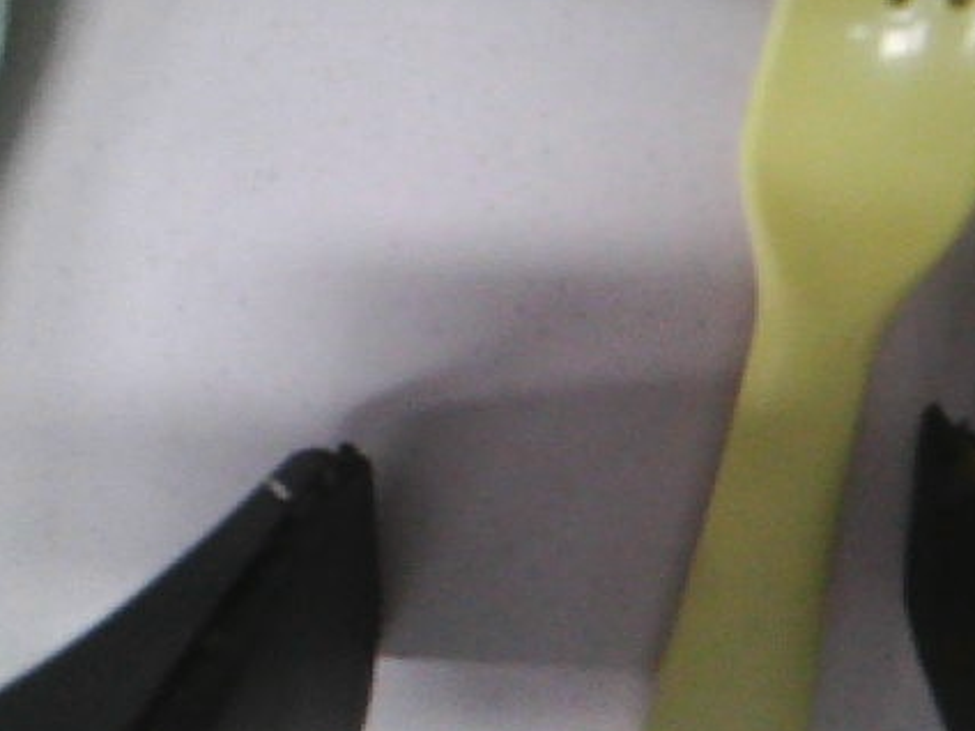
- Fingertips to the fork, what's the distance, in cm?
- Distance from the fingertips to the fork: 4.9 cm.
